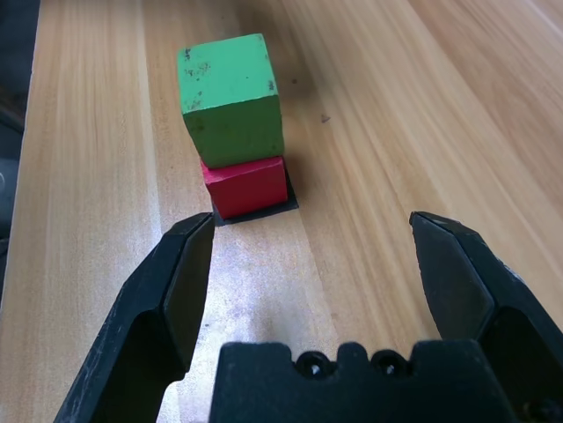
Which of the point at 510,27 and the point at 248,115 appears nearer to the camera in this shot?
the point at 248,115

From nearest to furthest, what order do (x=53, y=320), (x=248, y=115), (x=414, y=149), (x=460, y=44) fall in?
(x=248, y=115), (x=53, y=320), (x=414, y=149), (x=460, y=44)

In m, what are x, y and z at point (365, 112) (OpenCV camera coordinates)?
(0.060, -0.067, 0.234)

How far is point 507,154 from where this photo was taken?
8.28 inches

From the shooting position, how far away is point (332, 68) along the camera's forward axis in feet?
0.840

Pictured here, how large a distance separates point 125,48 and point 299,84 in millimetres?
149

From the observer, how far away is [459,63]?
25.1 cm

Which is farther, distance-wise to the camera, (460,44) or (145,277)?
(460,44)

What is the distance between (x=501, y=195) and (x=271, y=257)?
13.7 cm

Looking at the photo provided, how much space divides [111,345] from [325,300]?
0.396 ft

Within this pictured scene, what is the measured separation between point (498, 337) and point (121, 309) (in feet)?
0.291

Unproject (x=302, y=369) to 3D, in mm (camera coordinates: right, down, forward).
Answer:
(5, 28, 61)

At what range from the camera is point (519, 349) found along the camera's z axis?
2.96 inches

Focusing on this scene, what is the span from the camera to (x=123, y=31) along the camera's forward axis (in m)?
0.290

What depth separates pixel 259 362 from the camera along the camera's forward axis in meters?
0.060

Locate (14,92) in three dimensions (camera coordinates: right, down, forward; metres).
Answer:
(-1.151, -0.522, 1.497)

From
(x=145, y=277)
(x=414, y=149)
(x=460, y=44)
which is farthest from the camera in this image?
(x=460, y=44)

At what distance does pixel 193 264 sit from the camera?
10.4 cm

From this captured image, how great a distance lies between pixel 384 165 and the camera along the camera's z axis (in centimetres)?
21.2

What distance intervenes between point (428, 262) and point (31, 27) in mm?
2305

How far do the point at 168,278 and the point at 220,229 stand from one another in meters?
0.111

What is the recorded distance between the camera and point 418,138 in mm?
220

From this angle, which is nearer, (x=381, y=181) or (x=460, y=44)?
(x=381, y=181)
